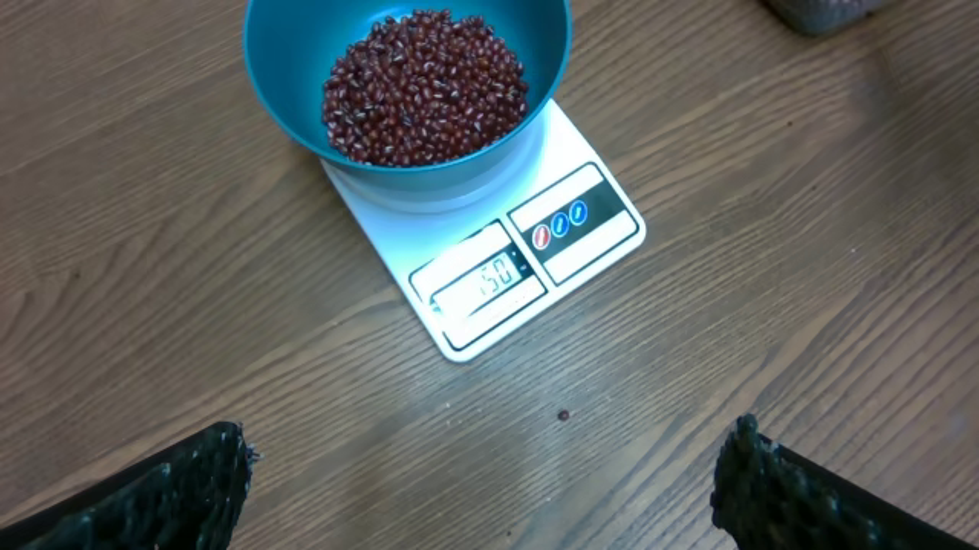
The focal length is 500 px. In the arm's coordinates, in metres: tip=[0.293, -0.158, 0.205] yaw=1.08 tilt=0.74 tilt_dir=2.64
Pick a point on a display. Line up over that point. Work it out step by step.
Display: pixel (484, 283)
Where the gripper would land: (484, 433)
Offset right in the image ≈ -0.001 m
Offset up in the image ≈ 0.088 m
Image right, in the arm's axes = (cos(yaw), sin(yaw)) = (cos(1.08), sin(1.08)) = (0.471, 0.882)
Image up, in the arm's axes = (-sin(yaw), cos(yaw)) = (-0.882, 0.471)
Move = offset right × image right + offset up × image up = -0.001 × (0.471, 0.882) + 0.088 × (-0.882, 0.471) = (-0.078, 0.041) m
Goal = tip + move = (0.293, -0.158) + (-0.078, 0.041) = (0.215, -0.117) m
Length of the move = √((-0.078)² + 0.041²) = 0.088 m
Lined up before moving (within 0.02 m)? 0.088 ≥ 0.02, so no
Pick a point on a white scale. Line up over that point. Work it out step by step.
White scale: pixel (491, 249)
Where the gripper would land: (484, 433)
Offset right in the image ≈ 0.003 m
Offset up in the image ≈ 0.108 m
Image right, in the arm's axes = (cos(yaw), sin(yaw)) = (cos(1.08), sin(1.08)) = (0.471, 0.882)
Image up, in the arm's axes = (-sin(yaw), cos(yaw)) = (-0.882, 0.471)
Move = offset right × image right + offset up × image up = 0.003 × (0.471, 0.882) + 0.108 × (-0.882, 0.471) = (-0.094, 0.054) m
Goal = tip + move = (0.293, -0.158) + (-0.094, 0.054) = (0.199, -0.104) m
Length of the move = √((-0.094)² + 0.054²) = 0.108 m
Lined up before moving (within 0.02 m)? 0.108 ≥ 0.02, so no
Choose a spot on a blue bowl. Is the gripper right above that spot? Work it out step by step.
Blue bowl: pixel (300, 31)
Where the gripper would land: (484, 433)
Offset right in the image ≈ -0.107 m
Offset up in the image ≈ 0.219 m
Image right, in the arm's axes = (cos(yaw), sin(yaw)) = (cos(1.08), sin(1.08)) = (0.471, 0.882)
Image up, in the arm's axes = (-sin(yaw), cos(yaw)) = (-0.882, 0.471)
Move = offset right × image right + offset up × image up = -0.107 × (0.471, 0.882) + 0.219 × (-0.882, 0.471) = (-0.244, 0.009) m
Goal = tip + move = (0.293, -0.158) + (-0.244, 0.009) = (0.049, -0.149) m
Length of the move = √((-0.244)² + 0.009²) = 0.244 m
Lined up (within 0.02 m)? 0.244 ≥ 0.02, so no
